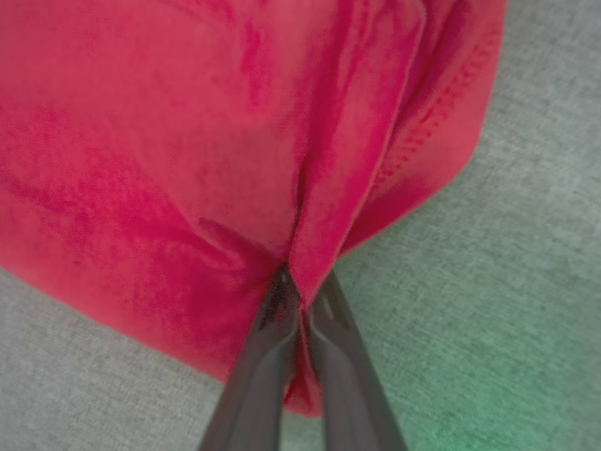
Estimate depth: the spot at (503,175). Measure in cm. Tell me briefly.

About 8.3 cm from the camera.

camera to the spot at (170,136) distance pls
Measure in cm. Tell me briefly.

About 8.8 cm.

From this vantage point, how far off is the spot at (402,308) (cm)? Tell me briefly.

Close to 8.7 cm.

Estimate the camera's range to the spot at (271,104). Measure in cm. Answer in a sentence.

It's 8.1 cm away.

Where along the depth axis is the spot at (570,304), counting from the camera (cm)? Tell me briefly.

Estimated at 8.3 cm.

